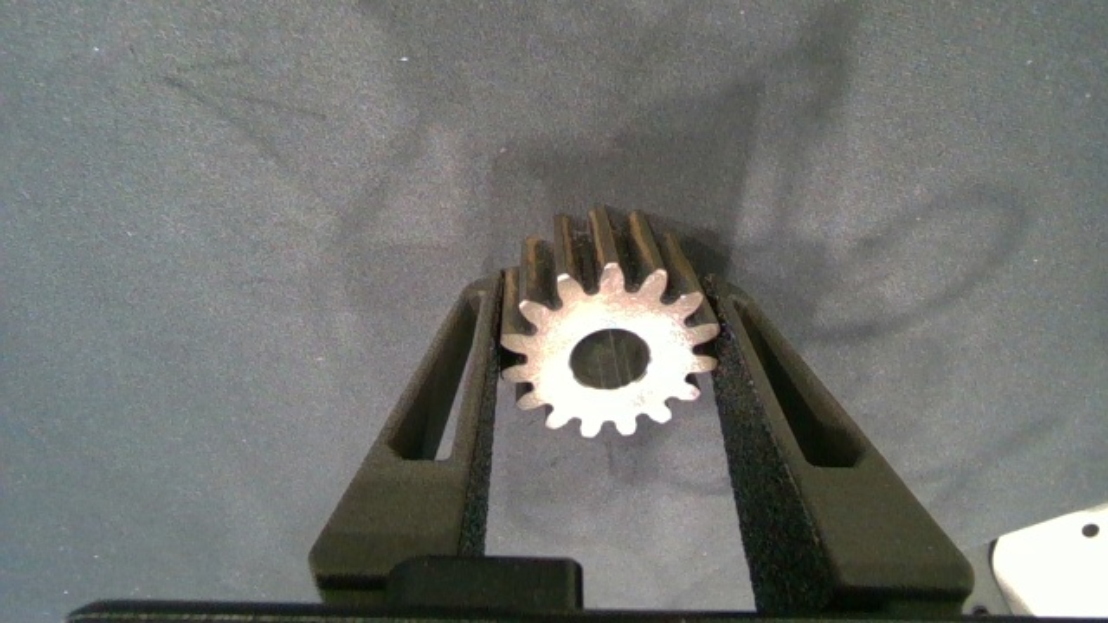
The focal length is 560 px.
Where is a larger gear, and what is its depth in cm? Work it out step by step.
Pixel: (610, 319)
Opposite edges: (502, 323), (715, 323)
Size in the image = 715 - 502 = 213 px
Physical size ≈ 4.1 cm
Distance = focal length · physical size / size in the image = 560 · 4.1 / 213 = 10.8 cm
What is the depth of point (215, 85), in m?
0.101
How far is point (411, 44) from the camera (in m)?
0.099
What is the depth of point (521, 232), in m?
0.119
